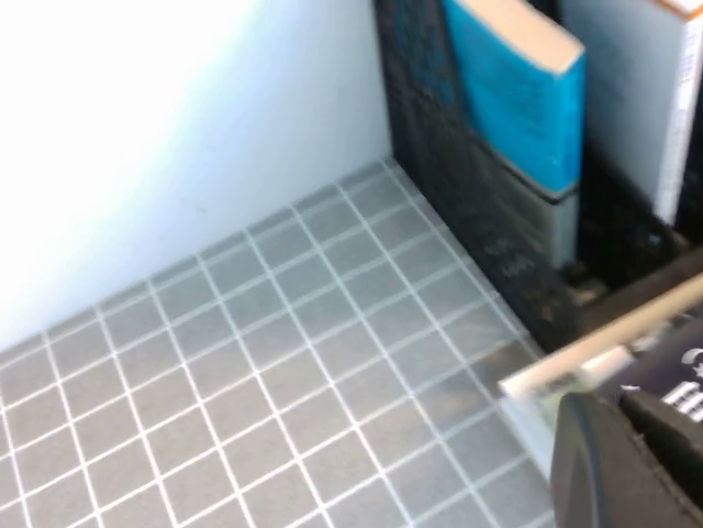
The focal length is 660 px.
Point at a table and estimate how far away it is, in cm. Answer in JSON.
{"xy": [252, 363], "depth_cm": 57.0}
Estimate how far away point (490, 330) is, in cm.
55.3
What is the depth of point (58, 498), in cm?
52.4
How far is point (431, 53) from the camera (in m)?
0.486
